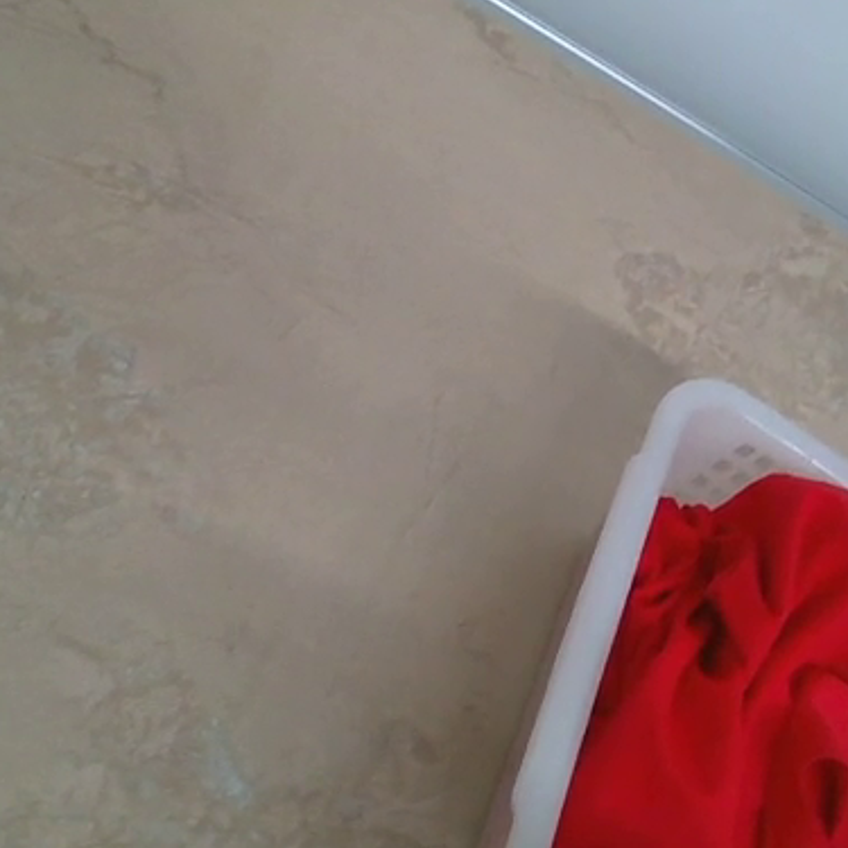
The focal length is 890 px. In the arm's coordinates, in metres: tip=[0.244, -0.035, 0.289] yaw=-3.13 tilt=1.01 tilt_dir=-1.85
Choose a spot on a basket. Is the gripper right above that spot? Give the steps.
Basket: at (595, 668)
Spot straight below the gripper: (86, 792)
Error right in the image ≈ 0.148 m
Error up in the image ≈ 0.038 m
Image right, in the arm's axes = (cos(yaw), sin(yaw)) = (cos(-3.13), sin(-3.13)) = (-1.000, -0.012)
Image up, in the arm's axes = (-sin(yaw), cos(yaw)) = (0.012, -1.000)
Move = error right × image right + error up × image up = 0.148 × (-1.000, -0.012) + 0.038 × (0.012, -1.000) = (-0.148, -0.040) m
Goal = tip + move = (0.244, -0.035) + (-0.148, -0.040) = (0.096, -0.075) m
Length of the move = √((-0.148)² + (-0.040)²) = 0.153 m
Lined up (within 0.02 m)? 0.153 ≥ 0.02, so no
